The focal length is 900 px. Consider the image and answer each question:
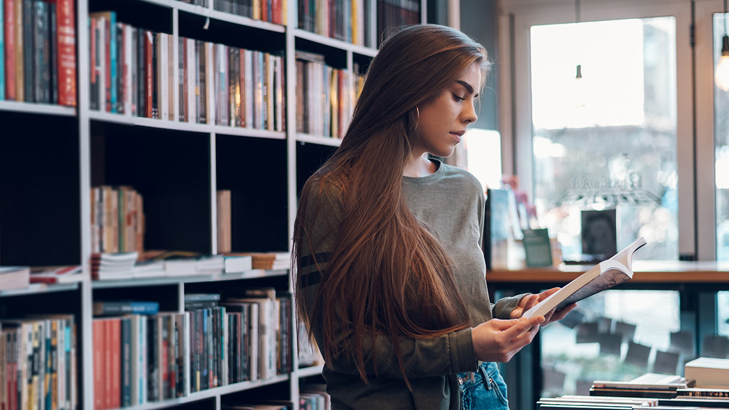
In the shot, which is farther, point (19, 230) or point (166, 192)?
point (166, 192)

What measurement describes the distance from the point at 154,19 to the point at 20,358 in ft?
3.43

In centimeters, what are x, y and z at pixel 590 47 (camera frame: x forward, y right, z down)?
(476, 117, -81)

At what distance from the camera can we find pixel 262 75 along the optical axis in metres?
2.84

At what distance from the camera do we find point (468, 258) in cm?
167

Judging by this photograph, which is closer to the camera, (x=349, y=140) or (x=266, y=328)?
(x=349, y=140)

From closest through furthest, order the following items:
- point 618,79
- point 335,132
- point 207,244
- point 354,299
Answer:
1. point 354,299
2. point 207,244
3. point 335,132
4. point 618,79

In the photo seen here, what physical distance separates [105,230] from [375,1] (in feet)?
5.13

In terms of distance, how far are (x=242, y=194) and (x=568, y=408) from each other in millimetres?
1641

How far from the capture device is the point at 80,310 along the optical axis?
2155 mm

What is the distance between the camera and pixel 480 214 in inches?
71.0

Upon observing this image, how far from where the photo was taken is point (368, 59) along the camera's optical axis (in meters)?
3.51

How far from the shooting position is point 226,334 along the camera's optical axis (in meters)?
2.64

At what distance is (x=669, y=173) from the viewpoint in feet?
14.9

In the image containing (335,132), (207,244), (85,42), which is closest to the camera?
(85,42)

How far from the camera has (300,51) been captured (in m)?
3.19

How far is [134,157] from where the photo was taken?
2.62 metres

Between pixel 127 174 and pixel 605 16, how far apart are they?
2.96 m

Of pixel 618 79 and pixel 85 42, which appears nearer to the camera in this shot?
pixel 85 42

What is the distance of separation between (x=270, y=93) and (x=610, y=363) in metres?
2.04

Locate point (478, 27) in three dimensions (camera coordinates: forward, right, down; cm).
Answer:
(446, 56, -87)

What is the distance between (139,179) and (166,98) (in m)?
0.31

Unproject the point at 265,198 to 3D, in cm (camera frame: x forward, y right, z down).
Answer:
(298, -33, -2)
